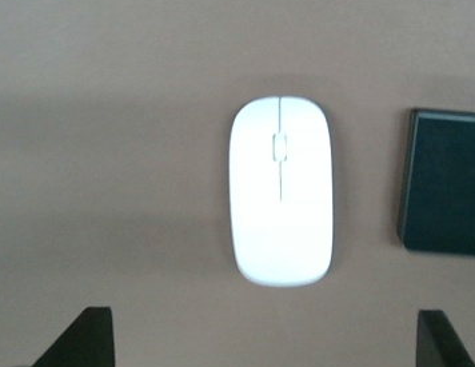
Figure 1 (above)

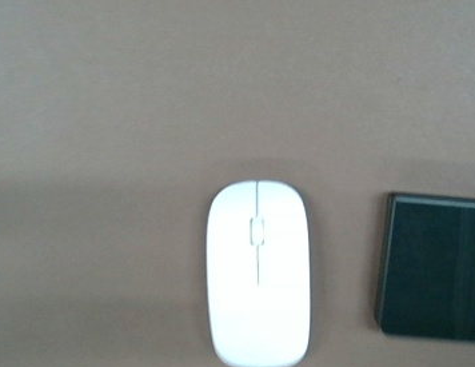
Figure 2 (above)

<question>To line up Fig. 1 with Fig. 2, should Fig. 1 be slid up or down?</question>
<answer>Down</answer>
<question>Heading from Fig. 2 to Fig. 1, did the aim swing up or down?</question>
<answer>Down</answer>
